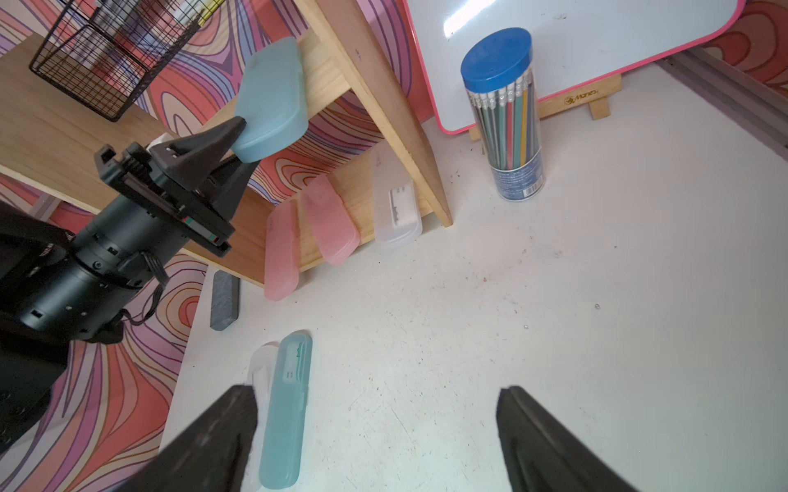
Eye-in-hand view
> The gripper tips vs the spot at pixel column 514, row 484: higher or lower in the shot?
Higher.
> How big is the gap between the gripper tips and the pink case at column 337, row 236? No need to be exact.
Around 16 in.
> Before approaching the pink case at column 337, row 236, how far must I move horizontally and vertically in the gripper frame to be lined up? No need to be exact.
Left 3 in; down 5 in.
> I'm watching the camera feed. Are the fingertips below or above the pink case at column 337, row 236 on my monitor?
Below.
